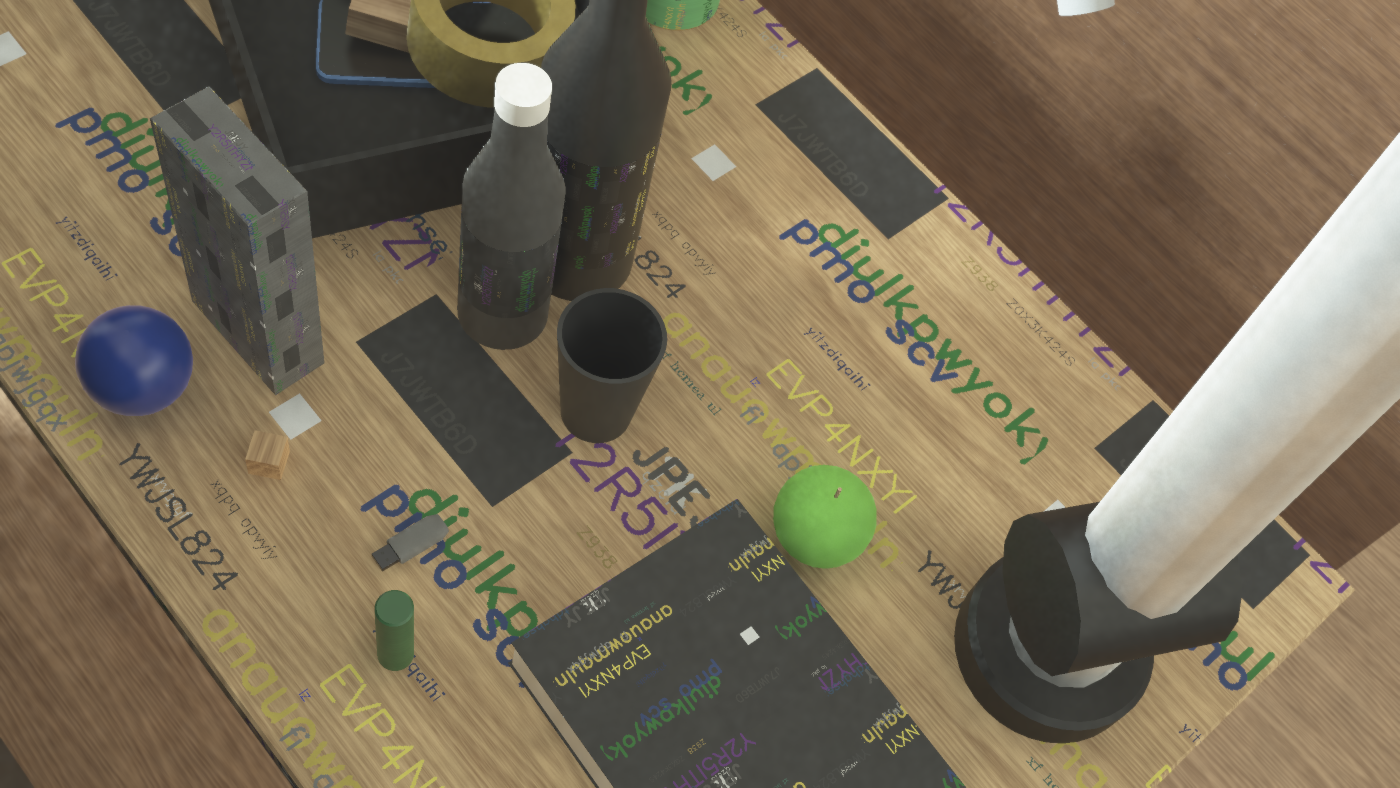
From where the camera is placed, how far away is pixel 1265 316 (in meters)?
0.661

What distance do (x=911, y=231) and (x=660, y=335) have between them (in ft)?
0.877

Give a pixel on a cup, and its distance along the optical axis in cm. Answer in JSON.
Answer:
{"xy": [608, 350], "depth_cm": 99.2}

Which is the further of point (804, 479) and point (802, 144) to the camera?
point (802, 144)

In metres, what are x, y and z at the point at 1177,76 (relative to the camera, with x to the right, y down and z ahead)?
(0.395, -0.262, 1.298)

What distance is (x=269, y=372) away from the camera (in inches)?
37.84

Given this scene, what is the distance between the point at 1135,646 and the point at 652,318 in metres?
0.335

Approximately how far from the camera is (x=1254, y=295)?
53.60 inches

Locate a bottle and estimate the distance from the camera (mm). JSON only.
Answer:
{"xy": [511, 217], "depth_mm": 900}

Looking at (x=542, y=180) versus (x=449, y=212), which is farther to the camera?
(x=449, y=212)

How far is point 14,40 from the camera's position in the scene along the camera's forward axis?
1081mm

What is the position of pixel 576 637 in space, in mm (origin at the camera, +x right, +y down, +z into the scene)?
(-71, 140, 901)

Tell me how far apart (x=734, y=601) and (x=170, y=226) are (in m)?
0.447

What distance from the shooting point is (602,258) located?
3.314ft

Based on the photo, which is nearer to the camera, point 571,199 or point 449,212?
point 571,199

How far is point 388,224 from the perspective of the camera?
1.057 m

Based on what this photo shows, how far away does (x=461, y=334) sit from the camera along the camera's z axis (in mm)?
1026

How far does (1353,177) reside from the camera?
3.989ft

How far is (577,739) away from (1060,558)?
0.286 m
